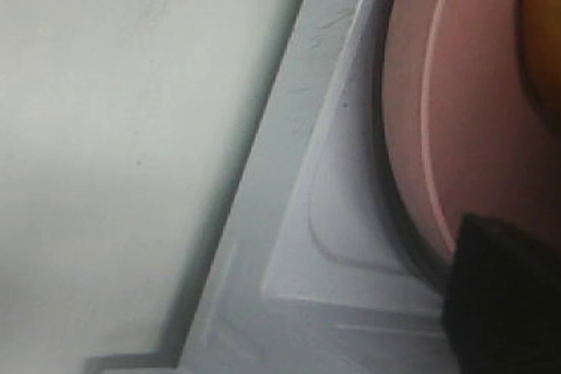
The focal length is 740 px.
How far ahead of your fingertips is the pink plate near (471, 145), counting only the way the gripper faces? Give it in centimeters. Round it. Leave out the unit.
18
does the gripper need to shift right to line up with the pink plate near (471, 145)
Yes
